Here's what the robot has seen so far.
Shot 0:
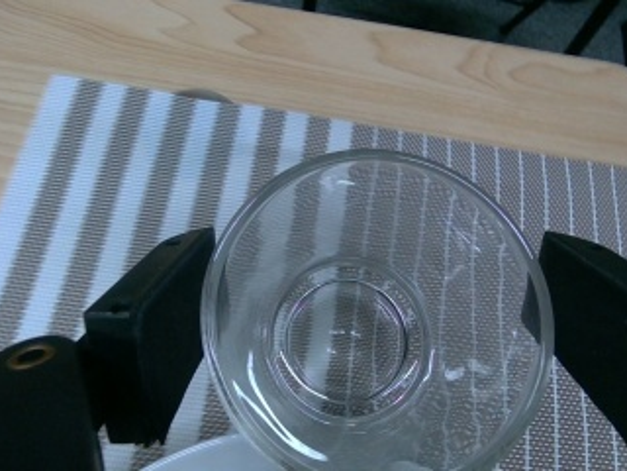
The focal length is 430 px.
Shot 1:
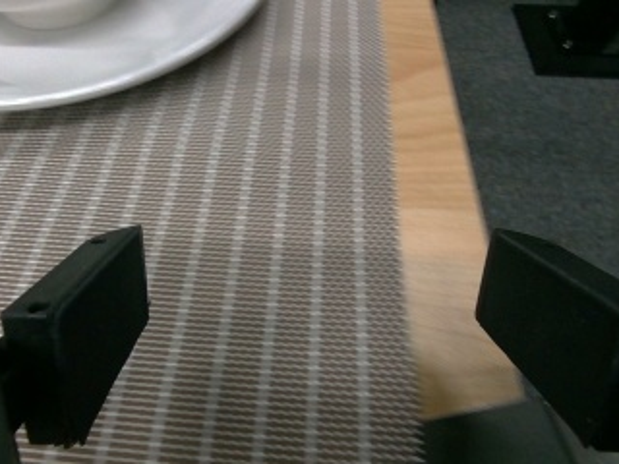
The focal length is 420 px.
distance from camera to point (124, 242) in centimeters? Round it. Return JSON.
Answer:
{"value_cm": 8}
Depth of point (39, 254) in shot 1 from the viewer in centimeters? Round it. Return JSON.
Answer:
{"value_cm": 13}
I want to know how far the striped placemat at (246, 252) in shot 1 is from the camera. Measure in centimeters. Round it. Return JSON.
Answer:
{"value_cm": 13}
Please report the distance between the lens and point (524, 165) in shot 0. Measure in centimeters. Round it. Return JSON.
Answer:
{"value_cm": 21}
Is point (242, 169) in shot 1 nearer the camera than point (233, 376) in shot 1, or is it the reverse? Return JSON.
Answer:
{"value": "point (233, 376) in shot 1"}
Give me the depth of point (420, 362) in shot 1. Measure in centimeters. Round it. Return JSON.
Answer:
{"value_cm": 12}
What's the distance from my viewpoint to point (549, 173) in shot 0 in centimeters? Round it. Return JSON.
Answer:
{"value_cm": 21}
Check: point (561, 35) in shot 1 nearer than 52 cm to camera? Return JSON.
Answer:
{"value": false}
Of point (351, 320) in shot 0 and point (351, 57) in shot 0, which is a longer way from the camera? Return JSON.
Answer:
{"value": "point (351, 57) in shot 0"}
